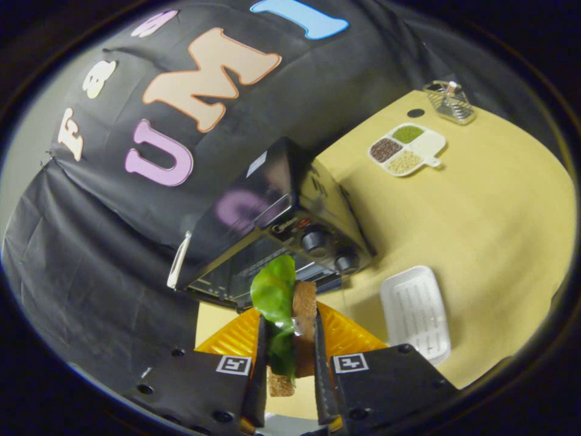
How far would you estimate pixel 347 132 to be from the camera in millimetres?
584

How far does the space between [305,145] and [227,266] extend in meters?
0.490

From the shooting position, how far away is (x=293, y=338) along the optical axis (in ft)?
0.306

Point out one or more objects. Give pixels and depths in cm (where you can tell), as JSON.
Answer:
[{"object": "small wire basket", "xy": [451, 102]}, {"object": "pale handle", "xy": [178, 260]}, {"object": "food", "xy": [293, 315], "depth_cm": 10.5}]

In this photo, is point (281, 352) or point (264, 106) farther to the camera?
point (264, 106)

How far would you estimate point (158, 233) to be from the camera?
0.843 m

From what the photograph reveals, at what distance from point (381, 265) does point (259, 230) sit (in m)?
0.208

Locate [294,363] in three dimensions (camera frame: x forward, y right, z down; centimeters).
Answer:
(8.4, 0.2, 9.4)

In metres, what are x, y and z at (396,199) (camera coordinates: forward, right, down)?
(0.328, 0.194, -0.041)

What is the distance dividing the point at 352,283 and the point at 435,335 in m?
0.175

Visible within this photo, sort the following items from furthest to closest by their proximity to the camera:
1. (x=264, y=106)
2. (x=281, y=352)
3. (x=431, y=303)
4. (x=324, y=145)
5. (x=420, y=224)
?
(x=324, y=145) → (x=264, y=106) → (x=420, y=224) → (x=431, y=303) → (x=281, y=352)

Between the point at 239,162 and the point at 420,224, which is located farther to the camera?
the point at 239,162

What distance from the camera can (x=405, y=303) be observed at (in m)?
0.222

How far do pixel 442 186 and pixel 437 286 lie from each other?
0.193 m

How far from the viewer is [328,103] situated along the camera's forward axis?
1.633 ft

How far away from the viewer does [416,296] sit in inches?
8.52

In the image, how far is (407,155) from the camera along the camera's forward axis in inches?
13.57

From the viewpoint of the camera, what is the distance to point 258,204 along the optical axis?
24.3cm
